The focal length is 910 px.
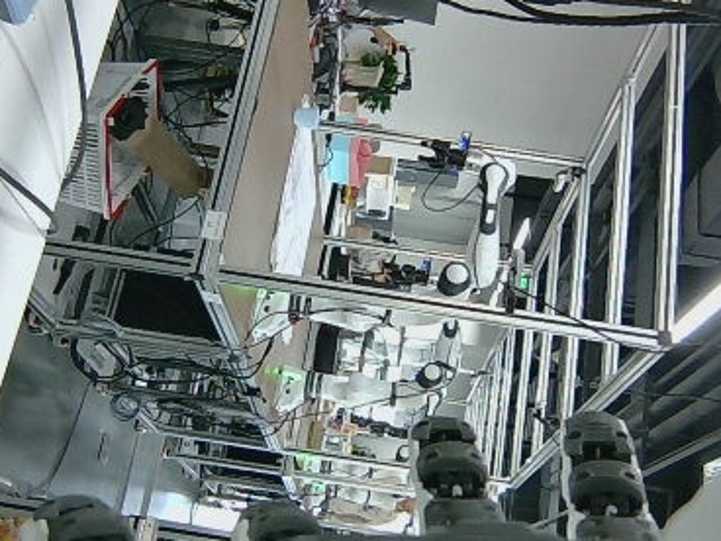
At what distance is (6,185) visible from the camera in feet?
3.59

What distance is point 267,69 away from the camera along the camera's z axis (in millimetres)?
2533

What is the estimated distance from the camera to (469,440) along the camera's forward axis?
0.25m

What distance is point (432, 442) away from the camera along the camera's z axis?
25.1cm

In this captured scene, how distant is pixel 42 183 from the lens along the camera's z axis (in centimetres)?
118.3

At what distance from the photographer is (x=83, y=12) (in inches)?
49.02

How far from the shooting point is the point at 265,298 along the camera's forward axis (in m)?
2.90

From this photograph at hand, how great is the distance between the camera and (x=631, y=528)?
22.0 centimetres

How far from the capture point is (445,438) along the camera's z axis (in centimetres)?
25.2
